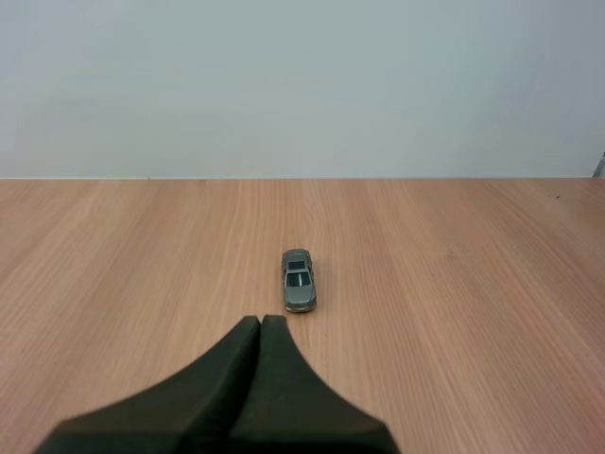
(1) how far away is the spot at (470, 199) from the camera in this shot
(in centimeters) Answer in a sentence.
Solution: In this image, the depth of the spot at (470, 199) is roughly 44.9 centimeters.
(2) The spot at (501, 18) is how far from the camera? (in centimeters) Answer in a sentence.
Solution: From the viewpoint of this photo, the spot at (501, 18) is 38.9 centimeters away.
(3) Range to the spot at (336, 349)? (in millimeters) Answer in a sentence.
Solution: From the viewpoint of this photo, the spot at (336, 349) is 265 millimeters away.
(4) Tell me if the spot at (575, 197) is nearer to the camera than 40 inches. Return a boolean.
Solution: True
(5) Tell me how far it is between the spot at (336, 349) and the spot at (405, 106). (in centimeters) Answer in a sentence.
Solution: The spot at (405, 106) lies at a distance from the spot at (336, 349) of about 30.9 centimeters.
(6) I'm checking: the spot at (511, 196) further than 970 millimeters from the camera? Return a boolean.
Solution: False
